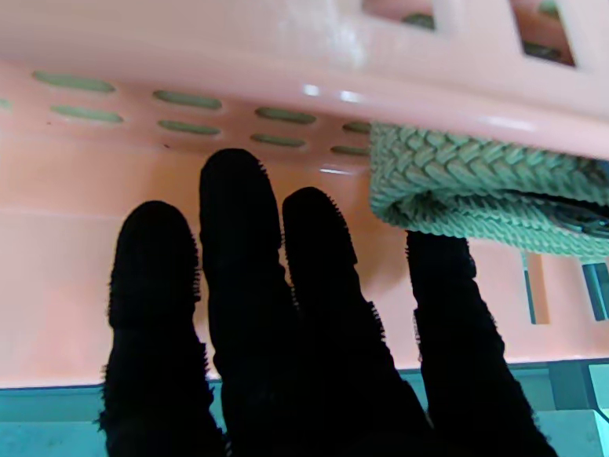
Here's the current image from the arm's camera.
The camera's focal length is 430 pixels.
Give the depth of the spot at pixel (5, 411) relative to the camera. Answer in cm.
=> Around 50.1 cm.
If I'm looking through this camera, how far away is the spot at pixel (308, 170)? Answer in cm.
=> Roughly 17.6 cm from the viewpoint.
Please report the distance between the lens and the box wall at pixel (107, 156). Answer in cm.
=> Around 16.2 cm.
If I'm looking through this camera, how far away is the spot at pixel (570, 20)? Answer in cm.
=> Its depth is about 6.3 cm.
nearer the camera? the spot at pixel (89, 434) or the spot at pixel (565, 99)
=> The spot at pixel (565, 99) sits closer.
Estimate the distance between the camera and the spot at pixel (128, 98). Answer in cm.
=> Roughly 13.9 cm from the viewpoint.
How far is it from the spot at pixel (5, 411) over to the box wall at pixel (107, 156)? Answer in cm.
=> roughly 46.4 cm
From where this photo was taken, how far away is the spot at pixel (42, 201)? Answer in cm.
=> I'd estimate 15.4 cm.
